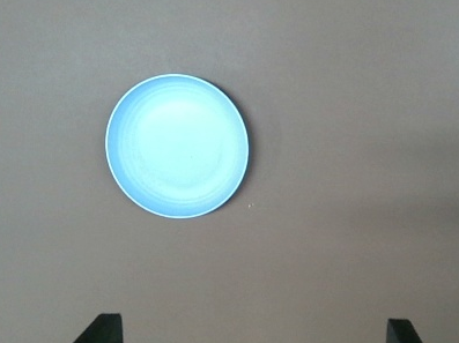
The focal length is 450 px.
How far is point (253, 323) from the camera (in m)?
0.682
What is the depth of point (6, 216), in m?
0.672
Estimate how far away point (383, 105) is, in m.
0.615
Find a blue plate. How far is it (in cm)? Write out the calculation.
Position in the image: (176, 138)
Edges: (176, 74), (176, 217)
Span in the image = 217 - 74 = 143 px
Physical span ≈ 19.8 cm
Distance from the camera = focal length · physical span / span in the image = 450 · 19.8 / 143 = 62.3 cm
